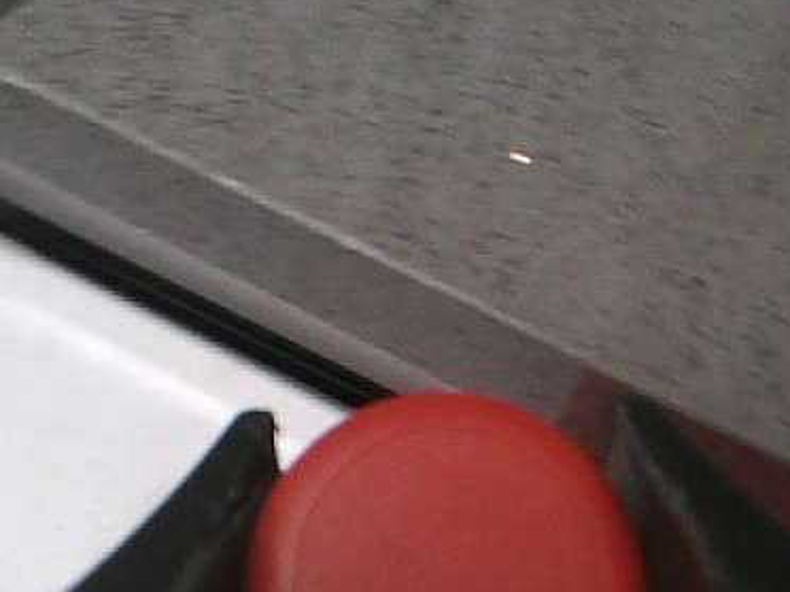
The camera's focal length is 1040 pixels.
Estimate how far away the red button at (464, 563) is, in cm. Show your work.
Actual size ≈ 3.4 cm
Opposite edges: (251, 563), (642, 563)
Apparent size = 642 - 251 = 391 px
Depth = focal length × actual size / apparent size = 1040 × 3.4 / 391 = 9.0 cm
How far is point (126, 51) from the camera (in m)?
0.328
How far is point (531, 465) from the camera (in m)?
0.095
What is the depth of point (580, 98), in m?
0.358
